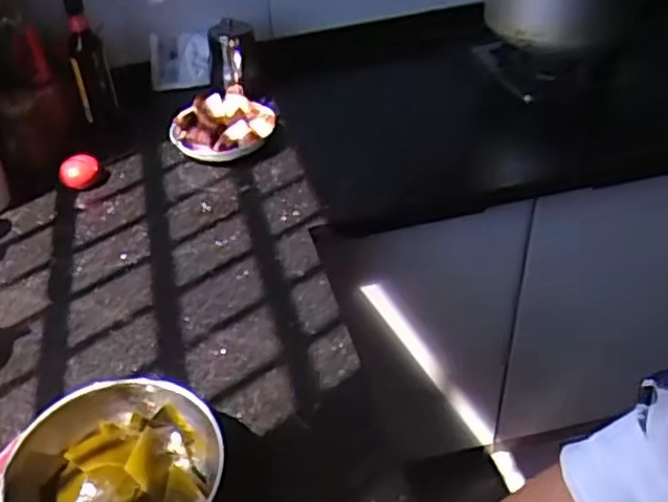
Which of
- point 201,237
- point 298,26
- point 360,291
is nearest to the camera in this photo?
point 201,237

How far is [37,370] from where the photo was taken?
83.2 centimetres

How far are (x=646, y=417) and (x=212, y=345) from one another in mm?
589

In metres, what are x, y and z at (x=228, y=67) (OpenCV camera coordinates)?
(-0.211, -0.366, 1.382)

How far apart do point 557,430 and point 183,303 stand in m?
1.031

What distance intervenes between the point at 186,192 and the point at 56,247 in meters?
0.236

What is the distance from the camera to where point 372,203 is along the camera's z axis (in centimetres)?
111.2

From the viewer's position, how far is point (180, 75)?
4.967 feet

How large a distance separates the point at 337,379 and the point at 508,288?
23.53 inches

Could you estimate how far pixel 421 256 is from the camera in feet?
3.932

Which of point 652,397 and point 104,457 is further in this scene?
point 104,457

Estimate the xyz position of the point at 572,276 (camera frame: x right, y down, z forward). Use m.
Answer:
(0.434, 0.046, 1.354)

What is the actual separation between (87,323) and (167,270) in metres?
0.139

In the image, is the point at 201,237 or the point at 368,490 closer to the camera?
the point at 368,490

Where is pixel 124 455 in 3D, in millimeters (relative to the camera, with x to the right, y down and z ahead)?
(-217, 211, 706)

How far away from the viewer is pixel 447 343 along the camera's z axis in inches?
54.79

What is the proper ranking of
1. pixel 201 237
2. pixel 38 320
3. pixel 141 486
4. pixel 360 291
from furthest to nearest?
pixel 360 291
pixel 201 237
pixel 38 320
pixel 141 486

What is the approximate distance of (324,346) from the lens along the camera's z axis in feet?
2.822

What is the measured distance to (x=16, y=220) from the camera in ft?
3.604

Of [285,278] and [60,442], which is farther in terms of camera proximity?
[285,278]

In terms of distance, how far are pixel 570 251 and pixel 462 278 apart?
196 mm

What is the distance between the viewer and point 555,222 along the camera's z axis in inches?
48.20

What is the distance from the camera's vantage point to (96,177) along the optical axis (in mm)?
1180
